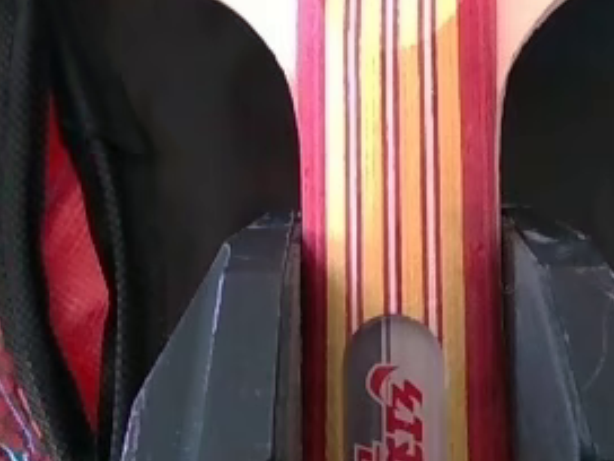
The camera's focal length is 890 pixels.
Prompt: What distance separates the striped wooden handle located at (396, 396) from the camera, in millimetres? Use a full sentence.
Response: The z-distance from the camera to the striped wooden handle located at (396, 396) is 111mm.

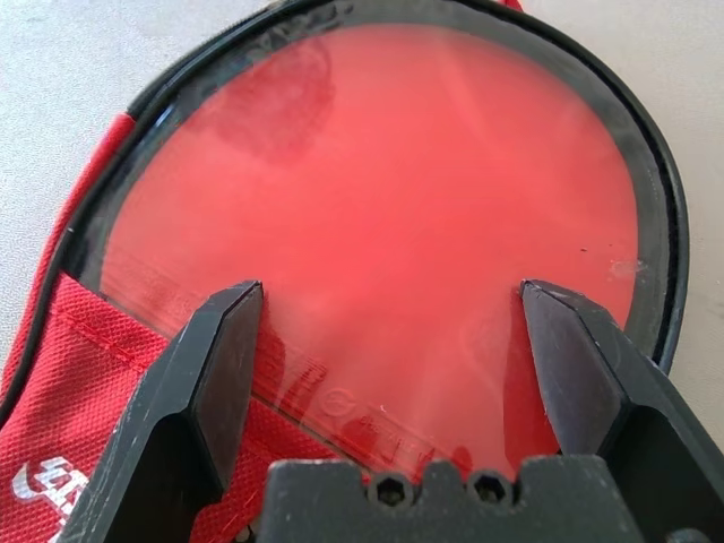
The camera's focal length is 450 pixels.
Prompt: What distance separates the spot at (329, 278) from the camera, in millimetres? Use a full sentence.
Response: The z-distance from the camera to the spot at (329, 278) is 130mm.

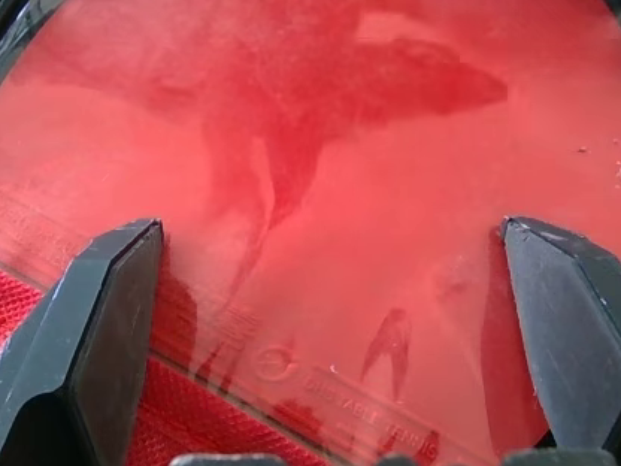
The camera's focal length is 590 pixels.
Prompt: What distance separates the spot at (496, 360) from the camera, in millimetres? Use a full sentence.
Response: The z-distance from the camera to the spot at (496, 360) is 125mm.

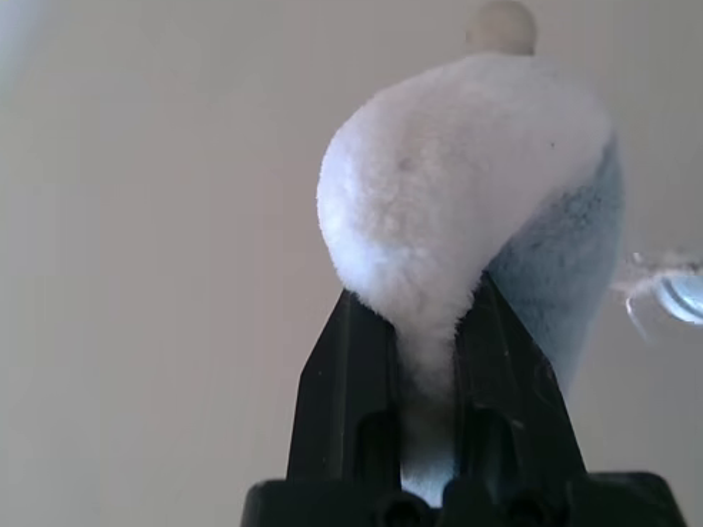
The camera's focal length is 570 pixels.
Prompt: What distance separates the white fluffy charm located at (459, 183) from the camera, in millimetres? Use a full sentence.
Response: The z-distance from the camera to the white fluffy charm located at (459, 183) is 100mm.

